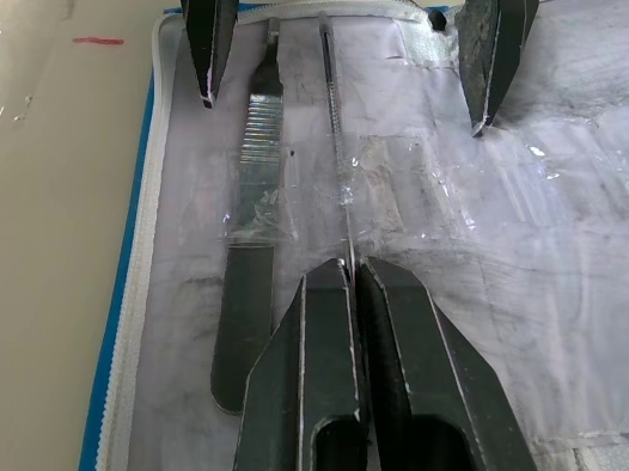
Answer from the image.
Next: the surface at <35, 299> or the surface at <614, 126>, which is closer to the camera? -> I'd say the surface at <35, 299>.
Estimate depth: the surface at <380, 98>. -> It's about 5.6 inches away.
If I'm looking through this camera, how far away is the surface at <593, 109>? -> I'd estimate 5.5 inches.
